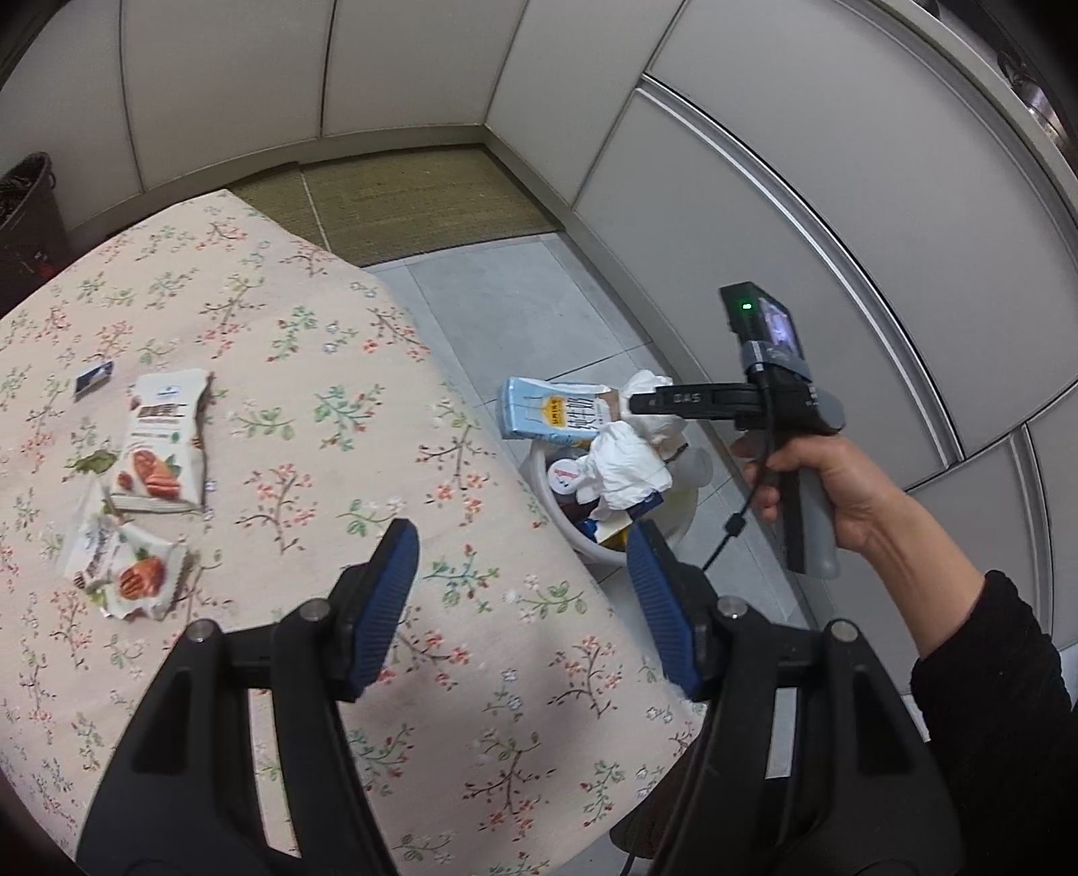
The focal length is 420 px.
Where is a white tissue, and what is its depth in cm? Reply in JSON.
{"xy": [623, 470], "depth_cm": 32.1}
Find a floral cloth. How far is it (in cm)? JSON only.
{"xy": [514, 722], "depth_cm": 19.6}
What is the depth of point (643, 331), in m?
0.758
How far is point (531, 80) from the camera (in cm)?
64.2
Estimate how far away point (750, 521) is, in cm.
64.1
